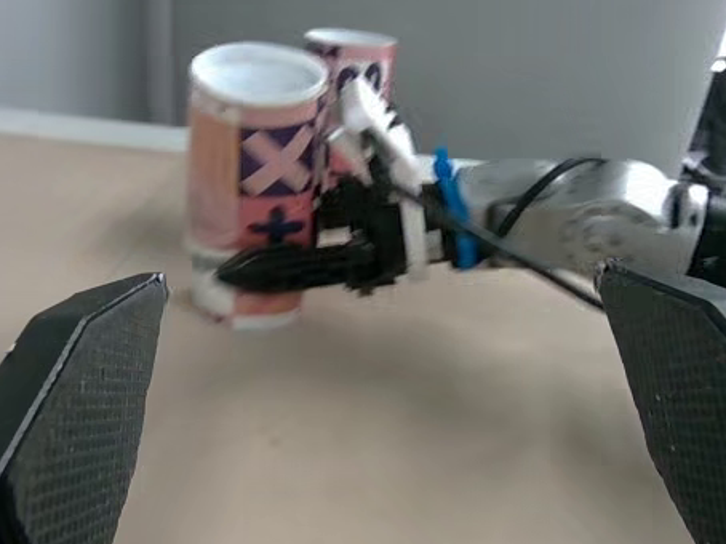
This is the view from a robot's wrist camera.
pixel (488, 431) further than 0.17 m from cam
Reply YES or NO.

YES.

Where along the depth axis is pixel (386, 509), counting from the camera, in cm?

Approximately 26.7 cm.

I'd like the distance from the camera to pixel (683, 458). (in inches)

Estimated at 3.2 in.

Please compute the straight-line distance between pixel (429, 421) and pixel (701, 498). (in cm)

Estimated: 24.5 cm.

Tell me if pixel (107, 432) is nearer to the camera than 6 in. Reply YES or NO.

YES.

